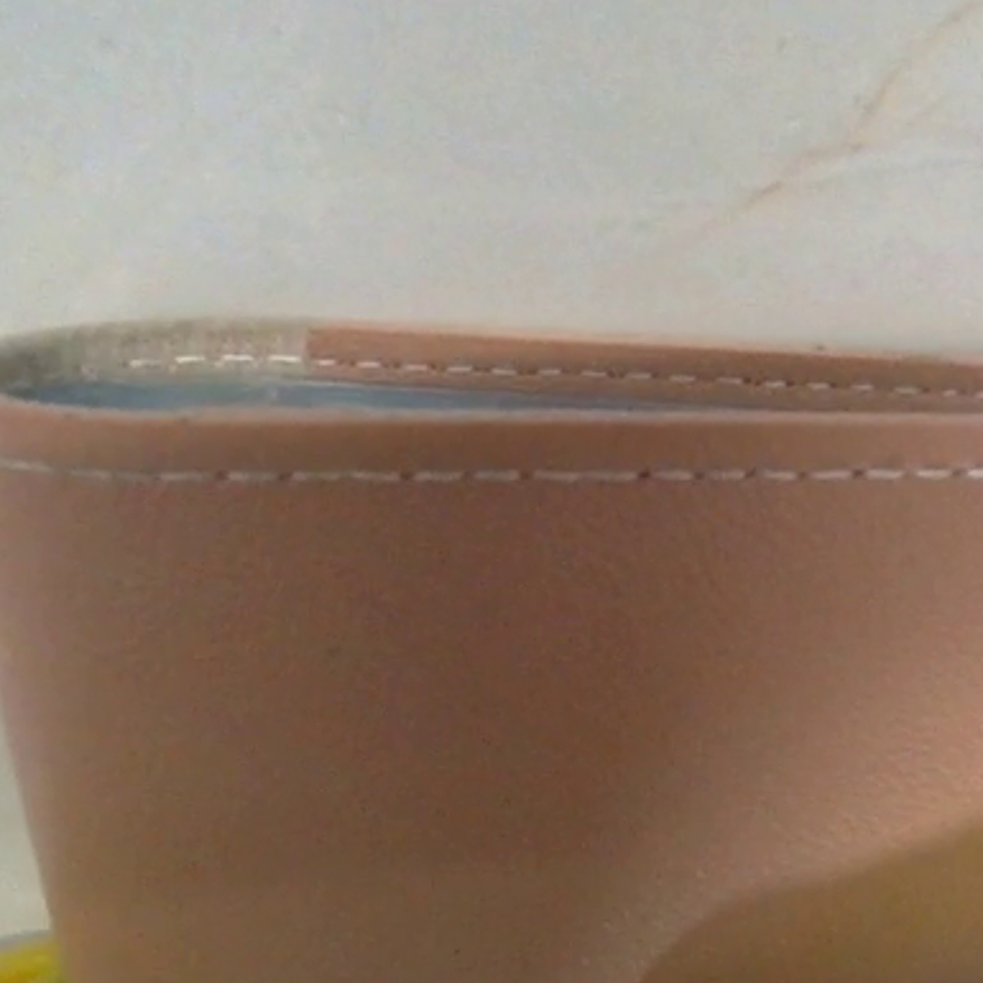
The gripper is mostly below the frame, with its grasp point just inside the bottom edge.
Say how far the tool tip is from the tan leather card holder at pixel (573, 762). [centimetres] roughly 4.2 centimeters
